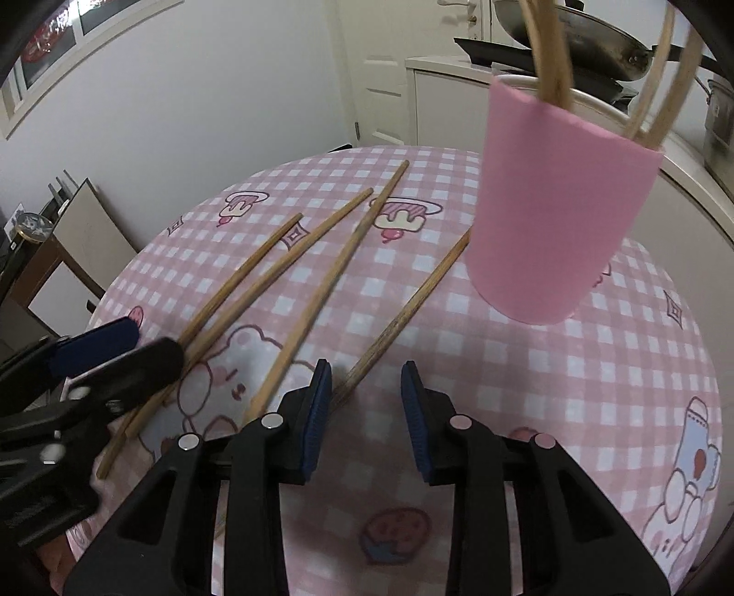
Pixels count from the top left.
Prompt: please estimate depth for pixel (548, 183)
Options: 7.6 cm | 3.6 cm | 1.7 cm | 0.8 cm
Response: 7.6 cm

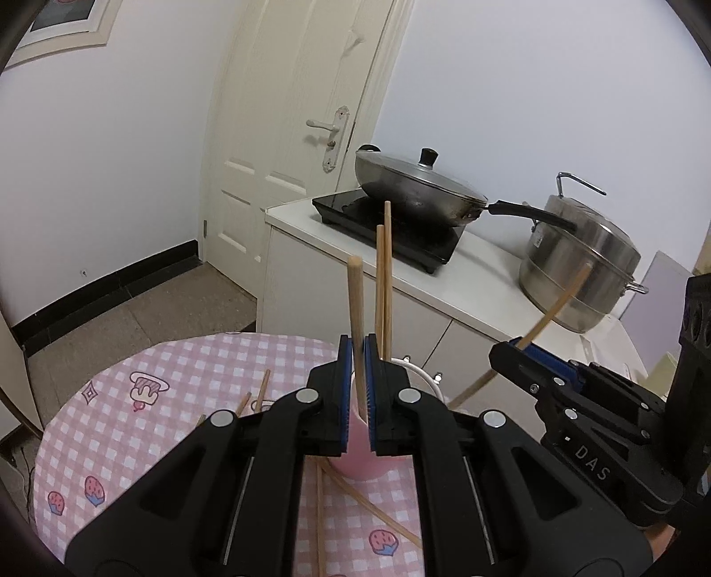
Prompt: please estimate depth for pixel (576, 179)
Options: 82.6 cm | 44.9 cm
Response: 44.9 cm

